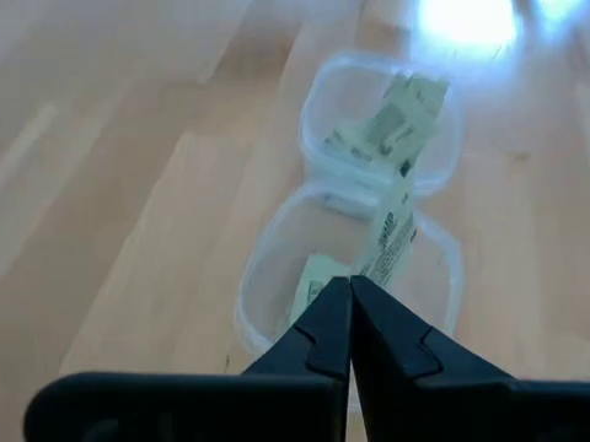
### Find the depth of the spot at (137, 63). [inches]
11.5 inches

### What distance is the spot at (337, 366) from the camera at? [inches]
2.4 inches

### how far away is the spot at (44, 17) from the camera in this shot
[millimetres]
309 millimetres

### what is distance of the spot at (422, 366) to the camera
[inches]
2.4 inches

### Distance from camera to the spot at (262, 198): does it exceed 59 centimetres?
no

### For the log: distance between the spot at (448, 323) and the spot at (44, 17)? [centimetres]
36.1 centimetres

